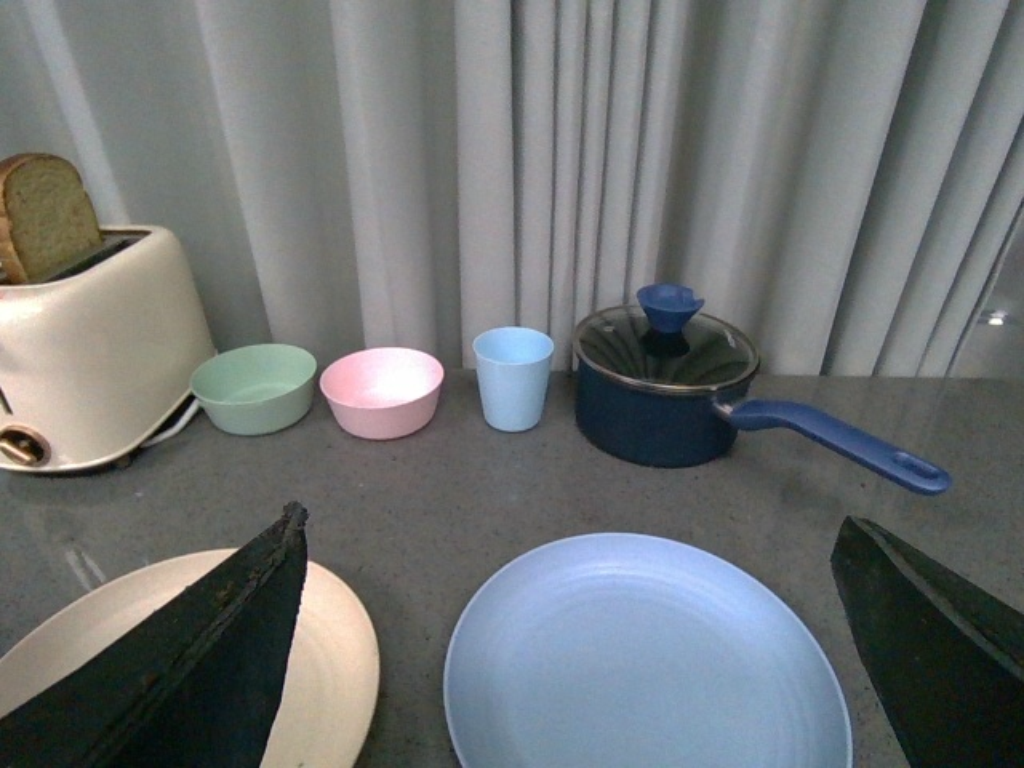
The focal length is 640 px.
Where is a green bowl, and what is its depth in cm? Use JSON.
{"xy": [272, 399], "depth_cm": 59.2}
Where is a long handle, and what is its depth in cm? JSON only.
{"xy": [919, 476], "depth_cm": 41.8}
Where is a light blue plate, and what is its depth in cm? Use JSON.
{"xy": [610, 648], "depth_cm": 40.2}
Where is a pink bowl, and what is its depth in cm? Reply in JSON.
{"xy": [381, 391], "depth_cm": 66.5}
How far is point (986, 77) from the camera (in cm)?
58.2
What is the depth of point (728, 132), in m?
0.613
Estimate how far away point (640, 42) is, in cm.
54.7
